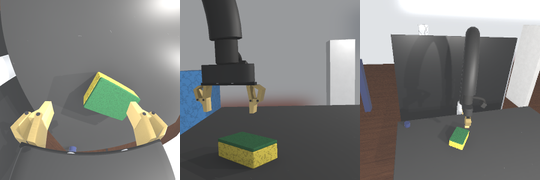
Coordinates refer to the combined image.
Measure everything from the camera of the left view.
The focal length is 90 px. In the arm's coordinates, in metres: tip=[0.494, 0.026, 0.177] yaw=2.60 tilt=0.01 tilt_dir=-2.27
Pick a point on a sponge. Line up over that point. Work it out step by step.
Sponge: at (109, 97)
Where the gripper would land: (88, 81)
Offset right in the picture ≈ 0.036 m
Offset up in the picture ≈ -0.015 m
Picture right, in the arm's axes = (cos(yaw), sin(yaw)) = (cos(2.60), sin(2.60)) = (-0.857, 0.516)
Picture up, in the arm's axes = (-sin(yaw), cos(yaw)) = (-0.516, -0.857)
Move = offset right · picture right + offset up · picture up = 0.036 · (-0.857, 0.516) + (-0.015) · (-0.516, -0.857) = (-0.023, 0.031) m
Goal = tip + move = (0.494, 0.026) + (-0.023, 0.031) = (0.471, 0.057) m
Distance to move = √((-0.023)² + 0.031²) = 0.039 m
Lined up already (within 0.02 m)? 0.039 ≥ 0.02, so no
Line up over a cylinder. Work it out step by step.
Cylinder: at (72, 148)
Where the gripper would land: (88, 81)
Offset right in the picture ≈ -0.052 m
Offset up in the picture ≈ -0.290 m
Picture right, in the arm's axes = (cos(yaw), sin(yaw)) = (cos(2.60), sin(2.60)) = (-0.857, 0.516)
Picture up, in the arm's axes = (-sin(yaw), cos(yaw)) = (-0.516, -0.857)
Move = offset right · picture right + offset up · picture up = -0.052 · (-0.857, 0.516) + (-0.290) · (-0.516, -0.857) = (0.194, 0.222) m
Goal = tip + move = (0.494, 0.026) + (0.194, 0.222) = (0.688, 0.248) m
Distance to move = √(0.194² + 0.222²) = 0.295 m
Lined up already (within 0.02 m)? 0.295 ≥ 0.02, so no
